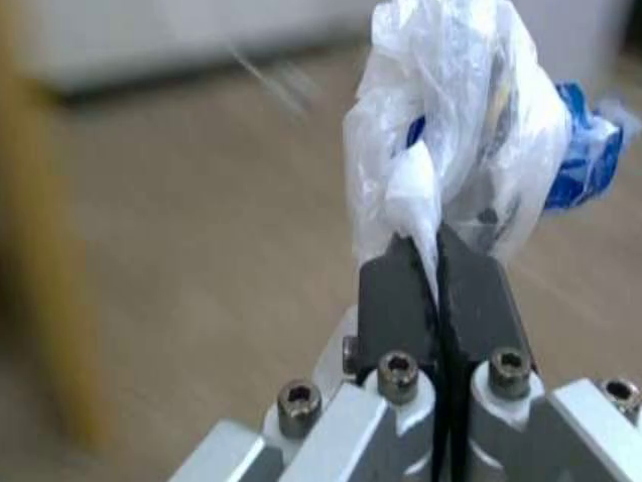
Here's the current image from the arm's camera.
Compared with the spot at pixel [90, 434], is the spot at pixel [241, 133] farther from the camera? Return JSON. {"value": true}
Give the depth of the crumpled white-and-blue wrapper at [457, 136] relative to the camera. Answer in inches. Return JSON. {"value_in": 5.6}
Please verify whether the lens is less than 20 inches from the spot at pixel [271, 69]. Return JSON. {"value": false}
What's the straight distance from the spot at pixel [294, 182] over to the crumpled white-and-blue wrapper at [457, 136]? Answer in inches. Return JSON. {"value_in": 32.7}
Say the depth of the spot at pixel [77, 406]. Answer in inches. Return JSON. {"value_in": 22.6}
Tell me which of the spot at pixel [489, 216] and the spot at pixel [229, 284] sits nearer to the lens. Return JSON. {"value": "spot at pixel [489, 216]"}
